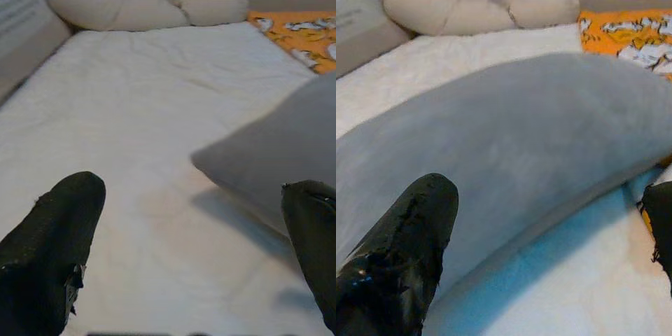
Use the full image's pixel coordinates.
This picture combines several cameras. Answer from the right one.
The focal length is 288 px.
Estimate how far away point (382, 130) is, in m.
0.23
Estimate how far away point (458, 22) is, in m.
1.10
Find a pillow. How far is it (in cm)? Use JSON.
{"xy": [516, 133], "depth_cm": 22.9}
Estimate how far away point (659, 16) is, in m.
0.98
